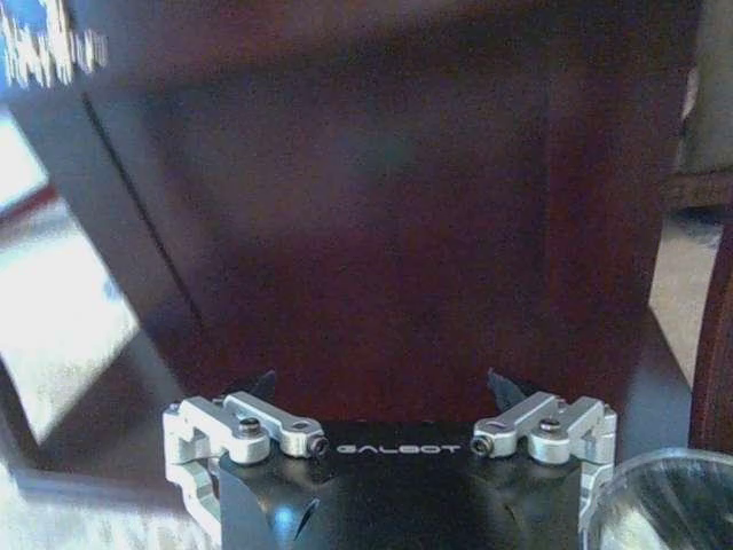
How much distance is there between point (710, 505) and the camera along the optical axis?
0.434 meters
